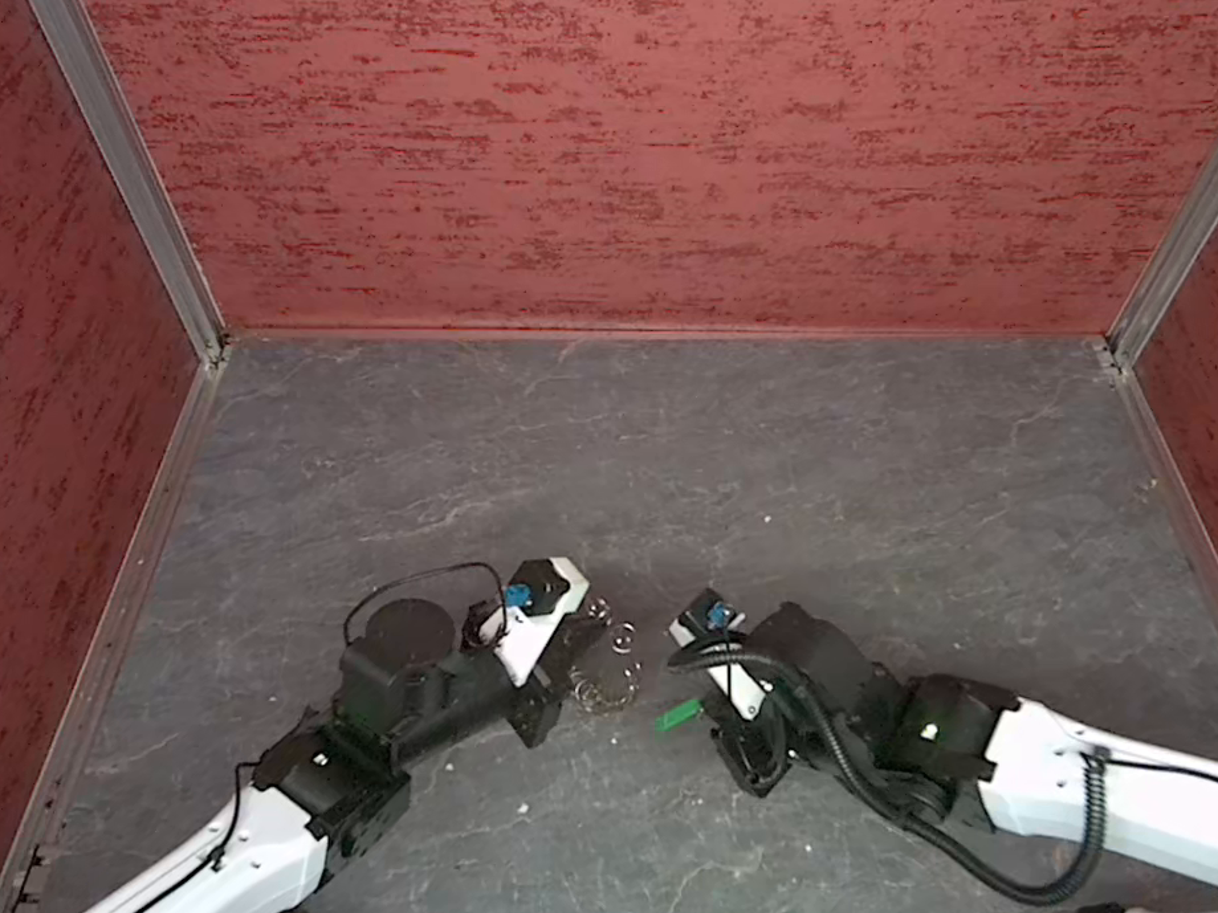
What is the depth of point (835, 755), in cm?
59.4
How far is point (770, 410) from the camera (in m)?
1.17
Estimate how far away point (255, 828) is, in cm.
55.6
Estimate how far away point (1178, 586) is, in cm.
101.0
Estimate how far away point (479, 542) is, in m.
1.04
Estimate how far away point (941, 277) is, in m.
1.20
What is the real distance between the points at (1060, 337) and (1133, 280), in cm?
10.8
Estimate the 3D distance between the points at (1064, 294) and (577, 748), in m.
0.83
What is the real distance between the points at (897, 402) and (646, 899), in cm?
64.9
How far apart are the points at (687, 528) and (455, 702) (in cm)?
43.5
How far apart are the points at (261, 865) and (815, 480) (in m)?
0.73
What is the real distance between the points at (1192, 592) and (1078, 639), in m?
0.15
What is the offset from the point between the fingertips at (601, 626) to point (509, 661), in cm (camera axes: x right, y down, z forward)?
-6.4, 0.9, -8.2
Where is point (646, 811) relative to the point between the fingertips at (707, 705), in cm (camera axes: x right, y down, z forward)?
-5.1, 10.9, 5.0
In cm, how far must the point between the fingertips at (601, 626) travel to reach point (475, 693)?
13.7
